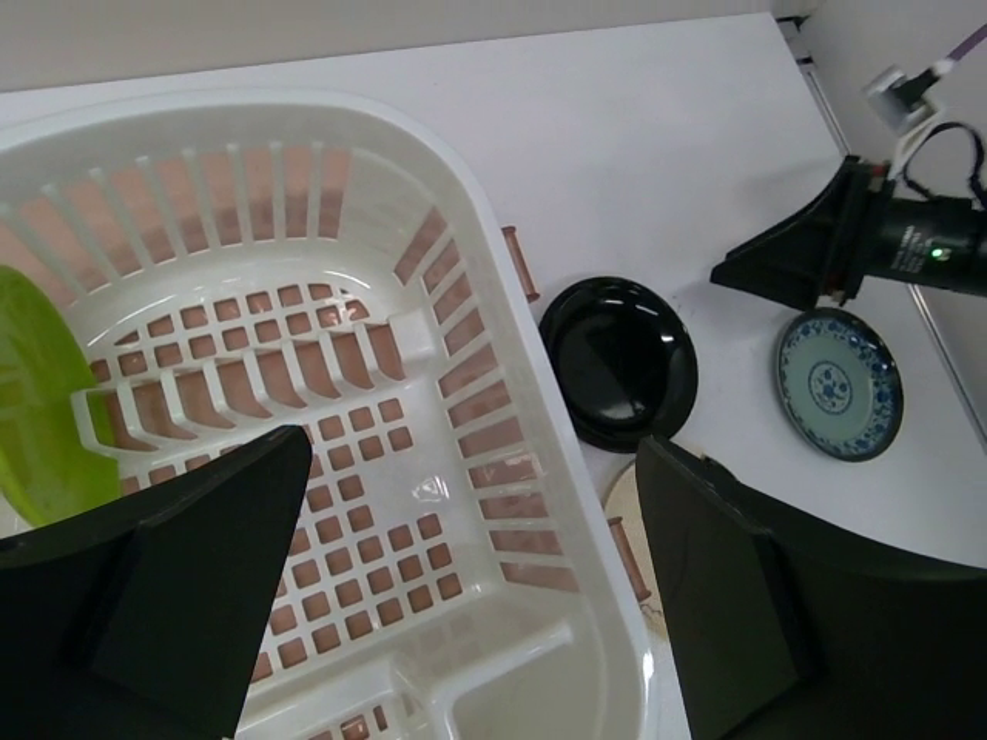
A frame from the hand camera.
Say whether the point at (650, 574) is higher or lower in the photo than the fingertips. Lower
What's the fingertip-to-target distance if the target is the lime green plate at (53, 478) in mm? 252
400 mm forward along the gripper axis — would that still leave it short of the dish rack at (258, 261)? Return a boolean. False
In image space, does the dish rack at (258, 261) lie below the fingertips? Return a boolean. False
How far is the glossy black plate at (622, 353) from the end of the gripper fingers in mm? 384
